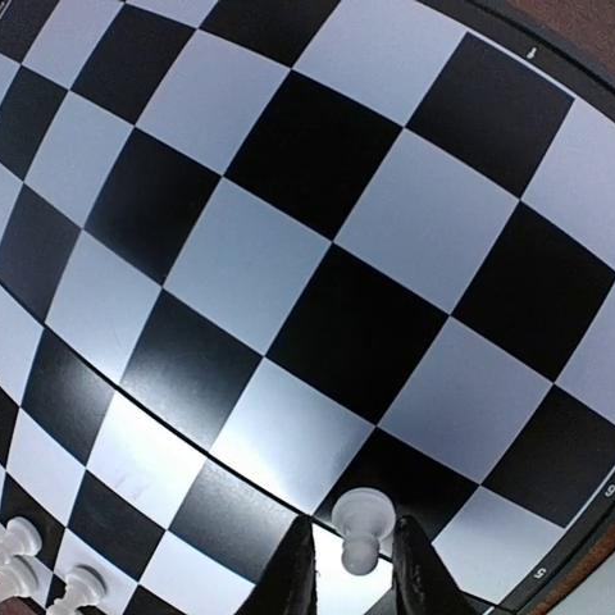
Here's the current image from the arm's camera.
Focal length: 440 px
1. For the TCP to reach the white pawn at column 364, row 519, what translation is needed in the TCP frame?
It's 2 mm to the right, 2 mm up and 4 mm forward.
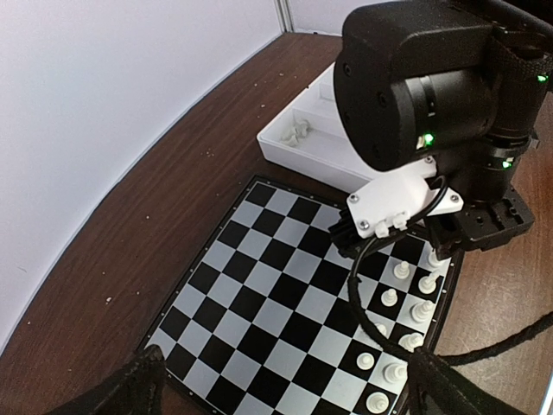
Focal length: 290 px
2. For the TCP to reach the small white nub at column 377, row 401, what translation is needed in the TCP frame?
It's 80 mm to the right, 150 mm down and 64 mm forward.
